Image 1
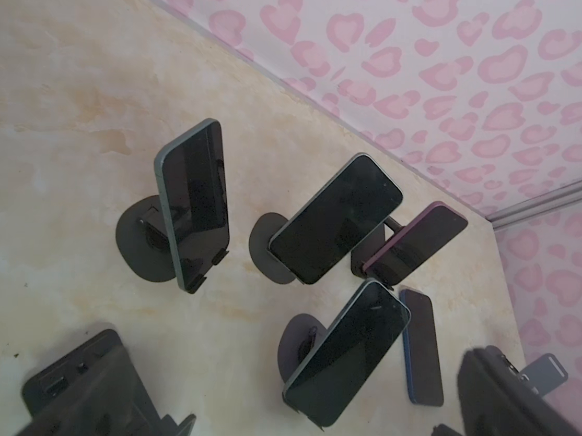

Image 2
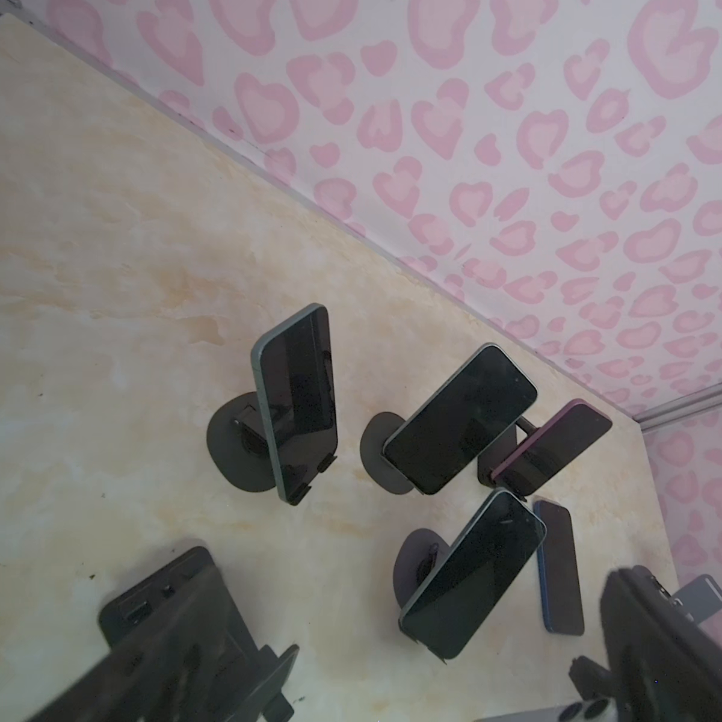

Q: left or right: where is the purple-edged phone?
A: Right
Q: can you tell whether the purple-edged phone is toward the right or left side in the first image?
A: Right
